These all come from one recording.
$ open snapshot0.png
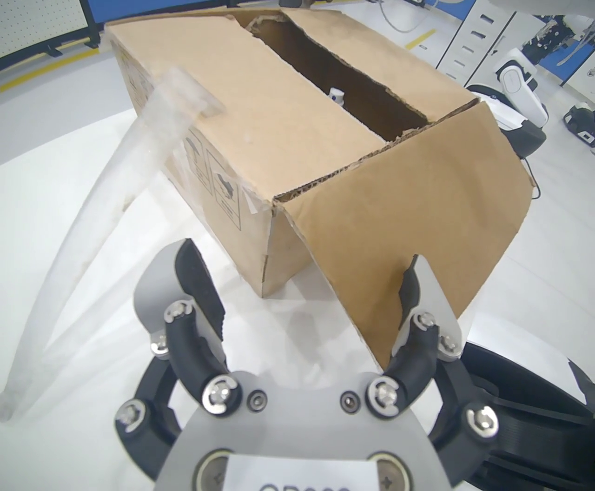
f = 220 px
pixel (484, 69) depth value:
1.986 m
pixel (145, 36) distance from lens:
0.163 m
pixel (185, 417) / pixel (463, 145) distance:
0.343 m
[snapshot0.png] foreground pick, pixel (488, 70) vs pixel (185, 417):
Pixel (185, 417)
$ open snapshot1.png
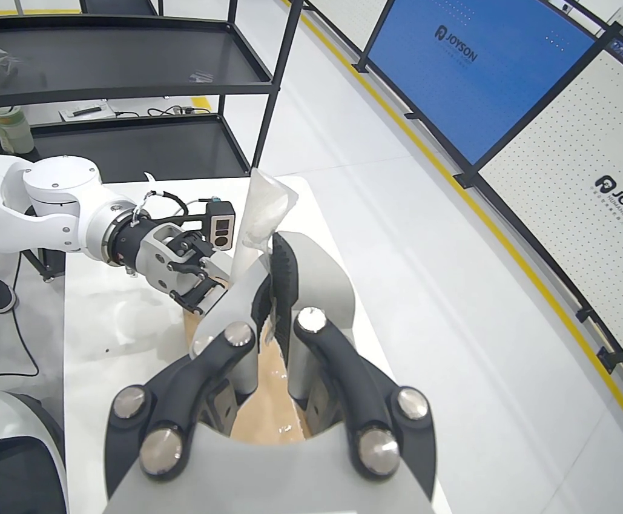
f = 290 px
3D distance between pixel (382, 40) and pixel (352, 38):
0.388 m
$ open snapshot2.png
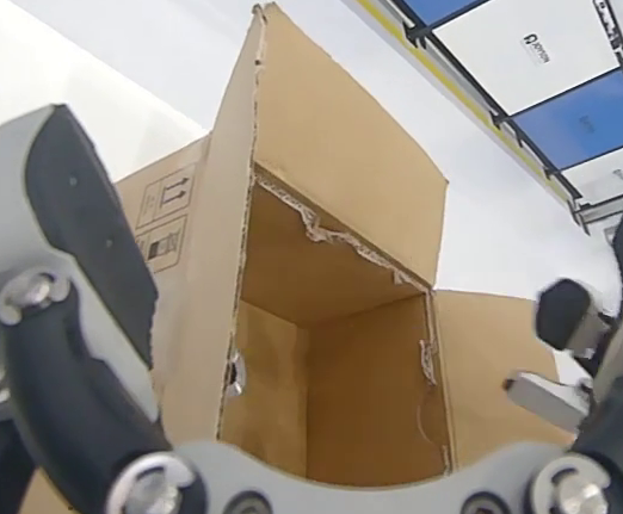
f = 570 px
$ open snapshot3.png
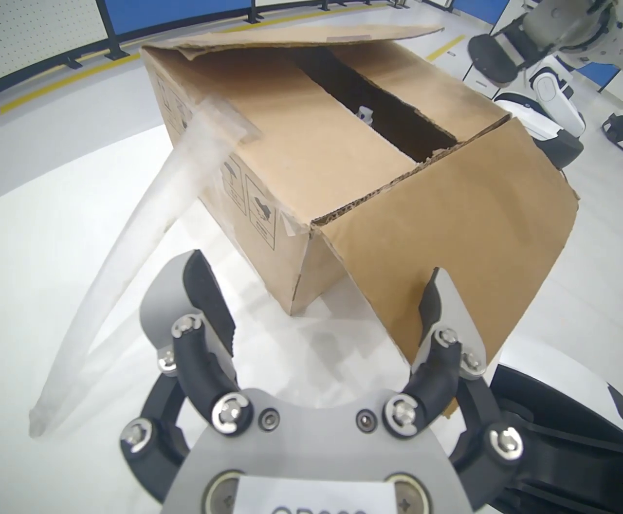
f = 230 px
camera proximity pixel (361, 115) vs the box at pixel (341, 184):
The box at pixel (341, 184)
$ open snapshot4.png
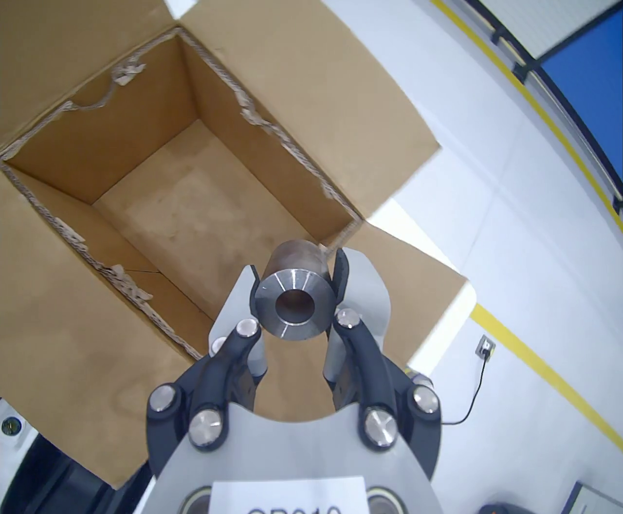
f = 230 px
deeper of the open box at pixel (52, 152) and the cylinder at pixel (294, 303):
The open box
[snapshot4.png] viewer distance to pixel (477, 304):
1.197 m
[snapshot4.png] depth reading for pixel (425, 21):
1.305 m
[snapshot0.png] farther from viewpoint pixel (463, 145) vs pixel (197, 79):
Pixel (463, 145)
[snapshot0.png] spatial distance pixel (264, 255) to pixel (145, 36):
0.202 m
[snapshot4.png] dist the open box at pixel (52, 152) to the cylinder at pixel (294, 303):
0.326 m
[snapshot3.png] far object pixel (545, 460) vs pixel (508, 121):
Pixel (545, 460)
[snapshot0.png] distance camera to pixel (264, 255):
0.156 m
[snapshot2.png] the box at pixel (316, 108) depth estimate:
0.452 m
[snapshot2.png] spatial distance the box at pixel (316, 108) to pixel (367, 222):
0.112 m
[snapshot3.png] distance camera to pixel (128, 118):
1.209 m
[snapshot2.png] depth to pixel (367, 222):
0.503 m
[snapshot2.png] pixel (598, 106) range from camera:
4.076 m
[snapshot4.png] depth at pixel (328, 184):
0.272 m
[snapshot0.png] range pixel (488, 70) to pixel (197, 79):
3.061 m
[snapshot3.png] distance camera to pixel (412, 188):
0.151 m
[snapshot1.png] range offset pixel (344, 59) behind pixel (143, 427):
2.686 m
